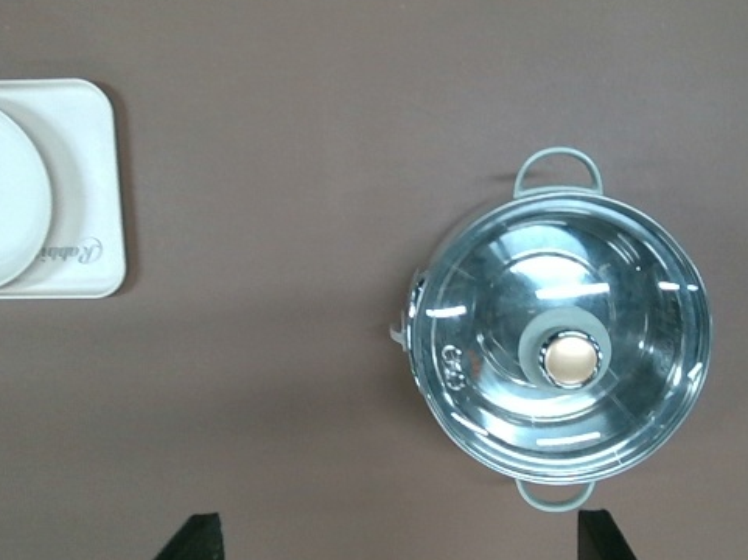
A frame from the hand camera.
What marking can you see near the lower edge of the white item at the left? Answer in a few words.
The word "Rabbit", upside down
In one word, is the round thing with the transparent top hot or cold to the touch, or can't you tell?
Unknown
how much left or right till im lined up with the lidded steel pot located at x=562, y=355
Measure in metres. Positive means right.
0.101
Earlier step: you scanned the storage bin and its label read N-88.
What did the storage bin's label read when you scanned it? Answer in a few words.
It read N-88
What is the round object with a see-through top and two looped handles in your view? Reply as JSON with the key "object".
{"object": "lidded pot"}
